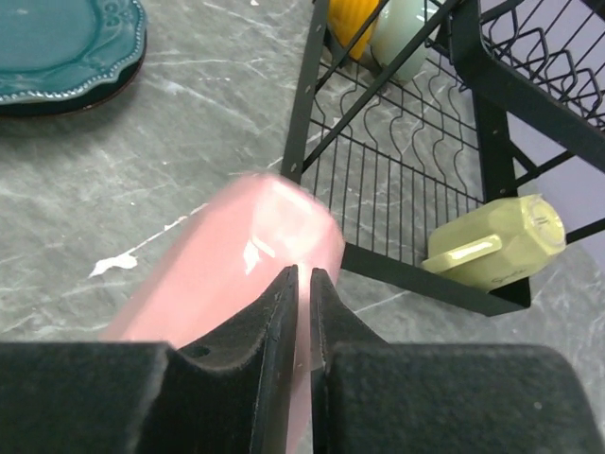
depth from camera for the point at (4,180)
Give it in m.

0.295 m

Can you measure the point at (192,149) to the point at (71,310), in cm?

16.7 cm

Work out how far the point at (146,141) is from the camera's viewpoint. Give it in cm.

35.8 cm

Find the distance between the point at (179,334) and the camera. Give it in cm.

14.8 cm

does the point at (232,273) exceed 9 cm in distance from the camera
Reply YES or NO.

YES

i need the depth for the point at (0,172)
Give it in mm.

296 mm

